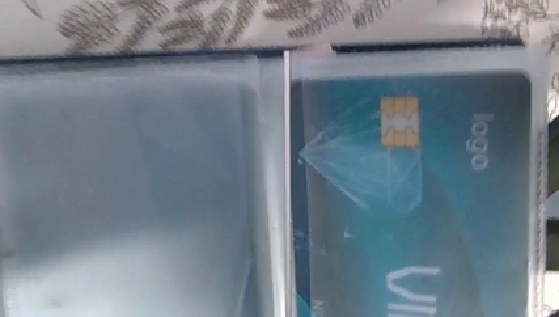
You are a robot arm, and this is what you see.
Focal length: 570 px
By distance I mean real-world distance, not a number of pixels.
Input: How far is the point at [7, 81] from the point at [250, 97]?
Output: 52 millimetres.
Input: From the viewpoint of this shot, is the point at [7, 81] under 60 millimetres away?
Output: No.
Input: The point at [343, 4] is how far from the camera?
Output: 146 millimetres.
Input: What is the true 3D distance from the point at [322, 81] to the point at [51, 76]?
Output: 58 millimetres.
